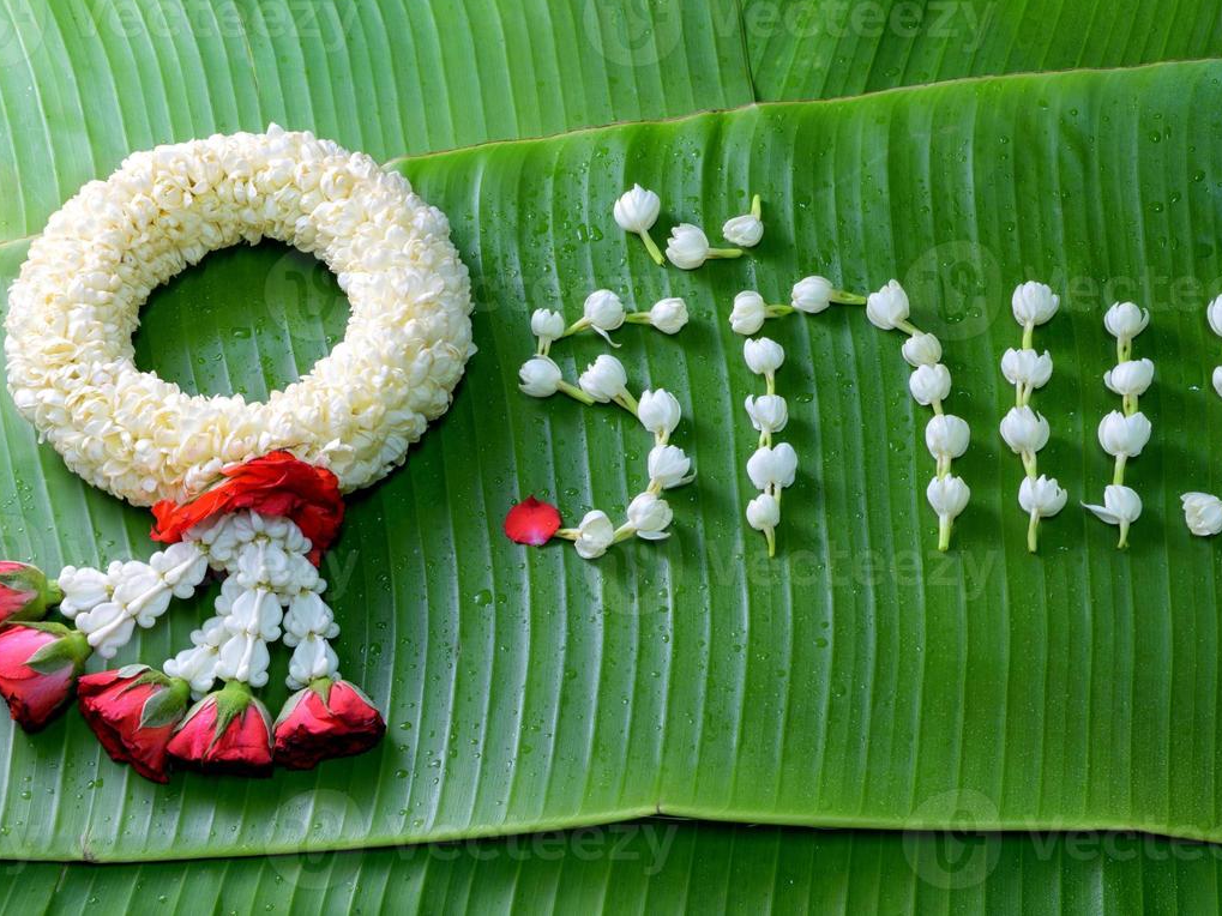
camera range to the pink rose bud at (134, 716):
0.546 metres
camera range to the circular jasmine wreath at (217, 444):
0.560 metres
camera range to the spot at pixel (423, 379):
0.575 metres
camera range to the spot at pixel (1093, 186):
0.599 metres
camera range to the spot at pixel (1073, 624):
0.567 metres
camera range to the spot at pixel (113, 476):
0.564 metres
